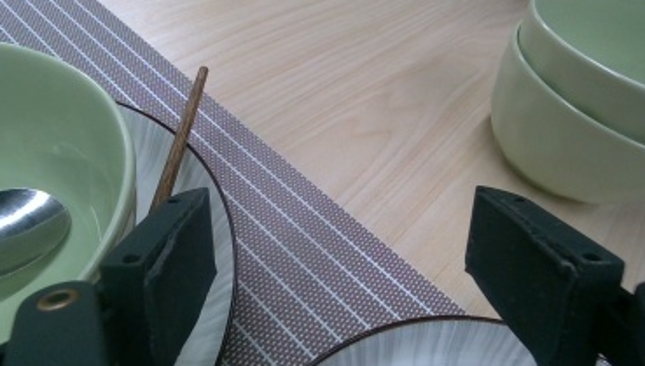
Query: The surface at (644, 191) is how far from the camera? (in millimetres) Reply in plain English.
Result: From where the picture was taken, the surface at (644, 191) is about 186 millimetres away.
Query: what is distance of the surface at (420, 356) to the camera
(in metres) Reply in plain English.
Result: The surface at (420, 356) lies at roughly 0.128 metres from the camera.
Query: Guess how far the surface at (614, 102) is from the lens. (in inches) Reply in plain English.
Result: Measured from the camera, the surface at (614, 102) is 6.3 inches away.
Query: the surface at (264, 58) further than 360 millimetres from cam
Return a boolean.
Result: False
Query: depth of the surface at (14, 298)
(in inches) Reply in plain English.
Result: Along the camera's viewing axis, the surface at (14, 298) is 5.2 inches out.
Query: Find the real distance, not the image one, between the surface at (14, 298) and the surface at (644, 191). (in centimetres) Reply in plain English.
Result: distance from the surface at (14, 298) to the surface at (644, 191) is roughly 27.4 centimetres
